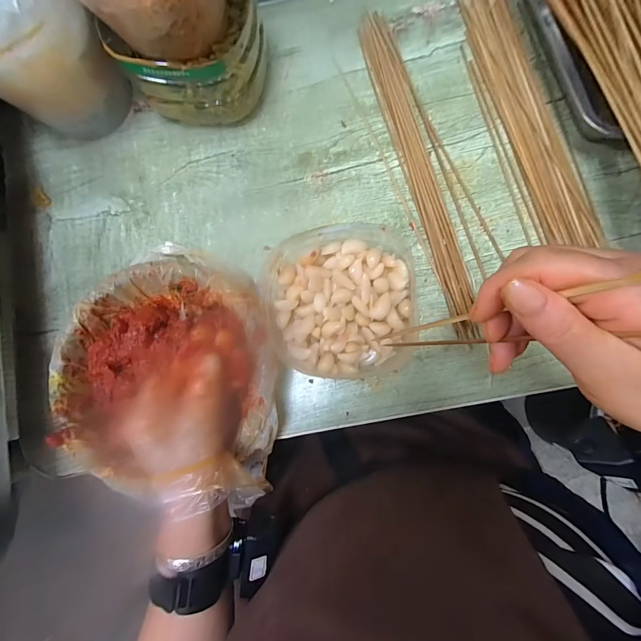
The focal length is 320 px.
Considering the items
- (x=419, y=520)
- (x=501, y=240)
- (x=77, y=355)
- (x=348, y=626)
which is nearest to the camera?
(x=348, y=626)

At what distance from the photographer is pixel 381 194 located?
1.233 ft

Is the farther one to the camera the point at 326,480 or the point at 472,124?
the point at 472,124

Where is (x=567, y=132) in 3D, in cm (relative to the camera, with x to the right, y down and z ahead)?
(28.8, -21.9, 37.2)

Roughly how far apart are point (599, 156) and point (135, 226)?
1.808 feet

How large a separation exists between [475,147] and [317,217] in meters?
0.204

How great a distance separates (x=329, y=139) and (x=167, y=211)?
0.216m

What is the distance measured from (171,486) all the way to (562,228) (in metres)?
0.453

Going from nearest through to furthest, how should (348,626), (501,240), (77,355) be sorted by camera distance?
(348,626) < (77,355) < (501,240)

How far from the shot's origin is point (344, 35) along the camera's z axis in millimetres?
402

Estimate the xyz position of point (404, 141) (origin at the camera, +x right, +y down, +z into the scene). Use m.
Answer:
(0.100, -0.213, 0.379)

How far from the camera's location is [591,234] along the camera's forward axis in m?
0.350

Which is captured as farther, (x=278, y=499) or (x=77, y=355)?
(x=278, y=499)

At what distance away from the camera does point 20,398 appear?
0.376 meters

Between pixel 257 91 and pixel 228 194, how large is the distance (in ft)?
0.401

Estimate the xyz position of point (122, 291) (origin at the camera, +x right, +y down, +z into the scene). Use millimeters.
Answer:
(-199, -29, 320)

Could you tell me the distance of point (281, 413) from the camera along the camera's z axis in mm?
353

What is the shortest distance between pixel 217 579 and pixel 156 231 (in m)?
0.361

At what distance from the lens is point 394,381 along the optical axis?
0.351 metres

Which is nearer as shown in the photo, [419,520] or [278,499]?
[419,520]

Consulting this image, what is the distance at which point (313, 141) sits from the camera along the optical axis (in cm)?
38.9

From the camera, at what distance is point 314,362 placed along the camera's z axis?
32.9cm

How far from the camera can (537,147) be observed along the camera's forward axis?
36.8 cm
